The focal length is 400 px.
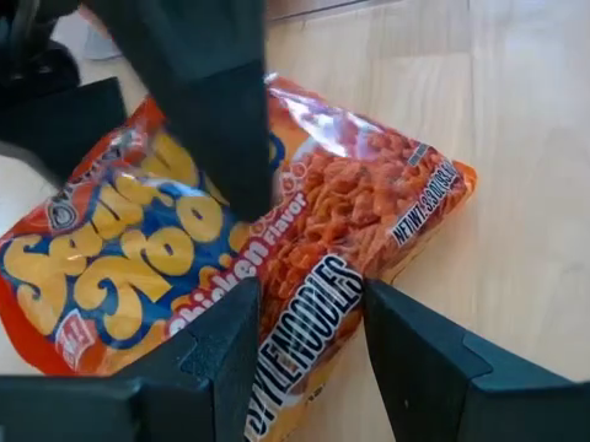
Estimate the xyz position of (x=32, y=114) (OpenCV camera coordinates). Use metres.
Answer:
(-0.092, -0.037, 0.134)

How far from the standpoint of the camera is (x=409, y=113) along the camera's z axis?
0.536ft

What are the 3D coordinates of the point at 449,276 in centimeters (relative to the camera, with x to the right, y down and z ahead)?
(4.9, 1.8, 12.8)

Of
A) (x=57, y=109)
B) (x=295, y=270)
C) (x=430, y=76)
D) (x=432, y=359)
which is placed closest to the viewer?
(x=432, y=359)

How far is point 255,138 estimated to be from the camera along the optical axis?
102 millimetres

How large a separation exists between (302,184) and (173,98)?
0.04m

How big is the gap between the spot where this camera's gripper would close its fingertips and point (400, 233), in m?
0.03

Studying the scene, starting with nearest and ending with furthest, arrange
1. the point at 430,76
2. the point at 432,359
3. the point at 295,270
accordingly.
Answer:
the point at 432,359
the point at 295,270
the point at 430,76

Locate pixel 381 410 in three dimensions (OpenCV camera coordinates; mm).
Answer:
(25, 55, 115)

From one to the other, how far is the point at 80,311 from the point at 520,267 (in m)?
0.13

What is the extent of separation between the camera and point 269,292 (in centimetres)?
10.5

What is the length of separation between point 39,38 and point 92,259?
8.9 cm

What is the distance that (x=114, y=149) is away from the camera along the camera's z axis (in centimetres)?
12.2

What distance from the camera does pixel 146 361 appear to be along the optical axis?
6.1 cm

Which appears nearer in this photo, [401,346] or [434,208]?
[401,346]

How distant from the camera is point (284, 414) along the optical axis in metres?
0.10

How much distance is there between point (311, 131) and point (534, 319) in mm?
85

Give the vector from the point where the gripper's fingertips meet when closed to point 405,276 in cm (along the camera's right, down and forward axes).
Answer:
(3.2, -0.2, 2.3)

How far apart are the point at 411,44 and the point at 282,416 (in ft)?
0.53

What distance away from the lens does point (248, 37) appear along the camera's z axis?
9.1 centimetres

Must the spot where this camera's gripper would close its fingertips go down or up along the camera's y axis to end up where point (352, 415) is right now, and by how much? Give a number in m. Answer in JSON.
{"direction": "down", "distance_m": 0.037}

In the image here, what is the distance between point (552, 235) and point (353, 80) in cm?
10.1

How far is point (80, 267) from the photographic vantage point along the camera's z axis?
10.8cm

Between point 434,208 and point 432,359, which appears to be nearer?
point 432,359

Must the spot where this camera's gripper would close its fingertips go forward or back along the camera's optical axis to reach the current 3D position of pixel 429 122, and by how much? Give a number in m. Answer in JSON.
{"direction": "forward", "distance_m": 0.049}

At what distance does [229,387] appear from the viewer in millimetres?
68

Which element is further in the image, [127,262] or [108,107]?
[108,107]
